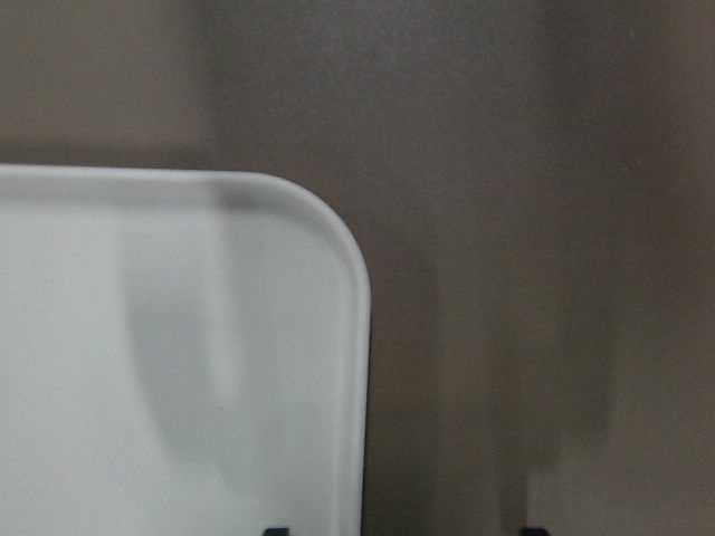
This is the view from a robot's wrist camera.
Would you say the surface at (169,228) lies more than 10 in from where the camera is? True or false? False.
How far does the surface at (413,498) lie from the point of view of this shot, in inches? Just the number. 6.2
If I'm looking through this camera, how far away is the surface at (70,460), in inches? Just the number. 6.4
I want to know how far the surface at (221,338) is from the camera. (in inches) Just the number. 6.2
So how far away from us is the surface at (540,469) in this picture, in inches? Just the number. 6.1
